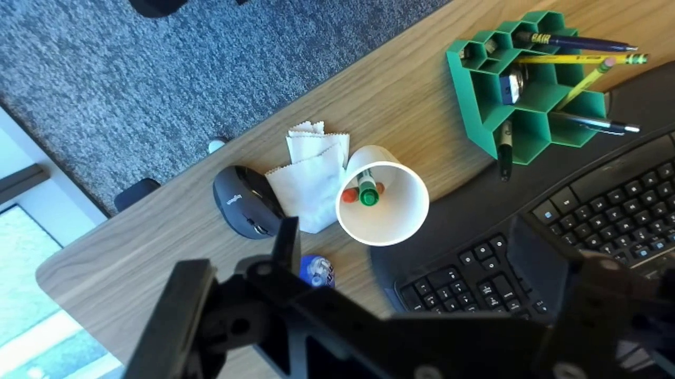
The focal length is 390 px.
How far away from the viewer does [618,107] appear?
0.420 meters

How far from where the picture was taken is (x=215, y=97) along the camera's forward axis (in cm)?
117.4

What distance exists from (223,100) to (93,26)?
0.399 metres

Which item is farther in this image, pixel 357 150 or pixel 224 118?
pixel 224 118

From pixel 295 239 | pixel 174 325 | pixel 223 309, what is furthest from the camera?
pixel 295 239

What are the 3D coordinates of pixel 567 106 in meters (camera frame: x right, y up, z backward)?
(0.231, 0.083, -0.386)

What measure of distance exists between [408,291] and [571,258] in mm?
384

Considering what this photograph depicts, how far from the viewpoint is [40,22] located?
1.082 metres

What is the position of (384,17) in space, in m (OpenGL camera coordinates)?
(0.134, 0.476, -1.071)

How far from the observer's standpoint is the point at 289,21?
1.089 m

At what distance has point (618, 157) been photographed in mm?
428

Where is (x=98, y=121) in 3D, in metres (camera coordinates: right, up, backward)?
(-0.729, 0.209, -1.187)

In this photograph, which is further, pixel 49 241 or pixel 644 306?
pixel 49 241

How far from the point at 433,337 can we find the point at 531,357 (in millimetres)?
20

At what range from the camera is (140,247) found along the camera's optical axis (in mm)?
513

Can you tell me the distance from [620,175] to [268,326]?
1.522 feet

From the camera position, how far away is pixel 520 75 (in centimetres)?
37.4

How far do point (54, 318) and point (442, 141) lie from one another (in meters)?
1.599

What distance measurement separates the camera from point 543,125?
0.365 m

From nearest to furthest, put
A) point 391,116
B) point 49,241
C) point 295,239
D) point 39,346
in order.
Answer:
point 295,239 < point 391,116 < point 49,241 < point 39,346

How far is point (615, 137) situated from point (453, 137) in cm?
17.3

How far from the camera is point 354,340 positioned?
0.078 m

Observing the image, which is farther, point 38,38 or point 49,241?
point 49,241
